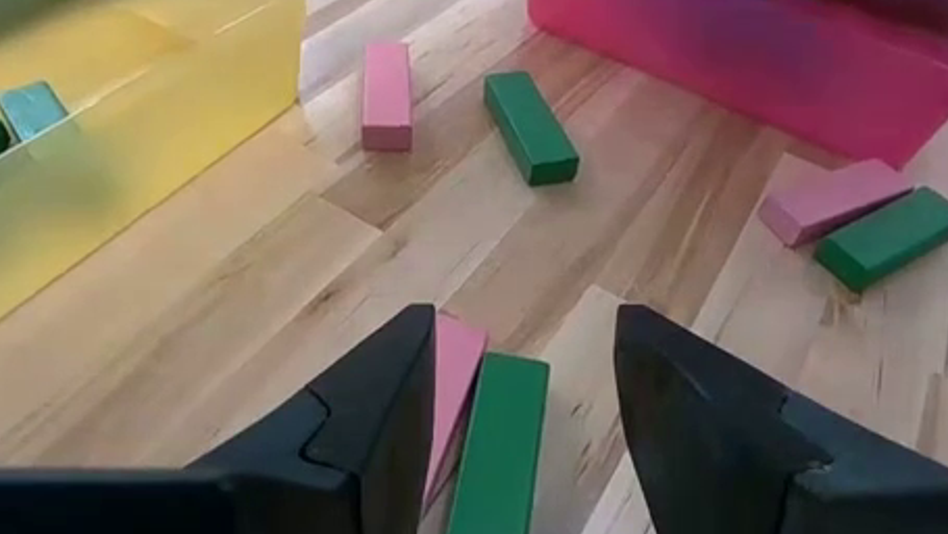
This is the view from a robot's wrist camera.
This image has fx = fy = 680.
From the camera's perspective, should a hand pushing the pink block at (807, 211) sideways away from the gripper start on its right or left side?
left
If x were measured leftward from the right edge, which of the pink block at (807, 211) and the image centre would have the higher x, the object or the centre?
the centre
